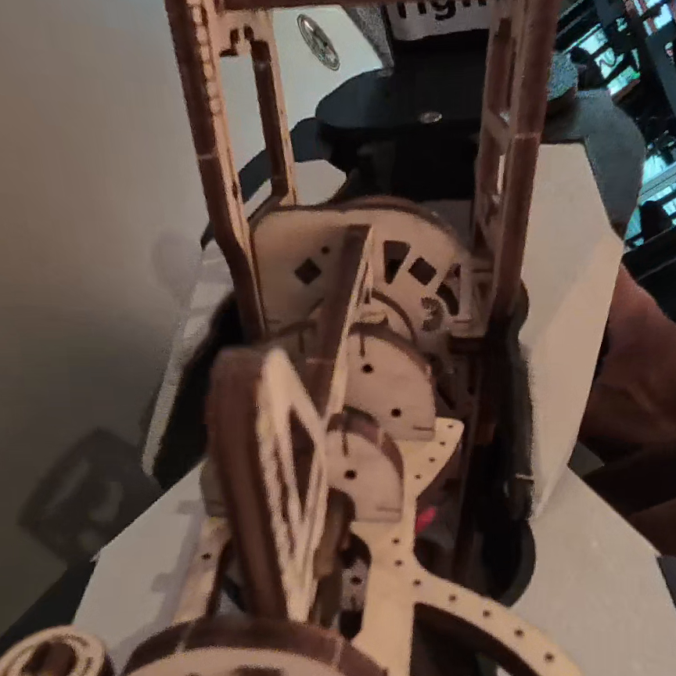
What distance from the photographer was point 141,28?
30.8 cm

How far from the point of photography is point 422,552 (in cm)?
10.7

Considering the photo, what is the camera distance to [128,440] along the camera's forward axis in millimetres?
193

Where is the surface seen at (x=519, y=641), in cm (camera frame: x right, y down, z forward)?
(2.0, 3.4, 6.4)

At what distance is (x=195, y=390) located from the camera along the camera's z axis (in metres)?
0.12

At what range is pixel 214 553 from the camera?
7.9 cm

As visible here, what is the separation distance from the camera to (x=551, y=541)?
90 millimetres

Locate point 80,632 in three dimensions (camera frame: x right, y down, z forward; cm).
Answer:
(-3.0, 3.5, 7.0)

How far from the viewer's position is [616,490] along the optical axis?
32.3 centimetres

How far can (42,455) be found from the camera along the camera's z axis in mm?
172

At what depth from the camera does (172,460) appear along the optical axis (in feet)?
0.38

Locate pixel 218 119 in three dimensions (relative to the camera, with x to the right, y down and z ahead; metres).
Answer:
(-0.017, -0.029, 0.102)
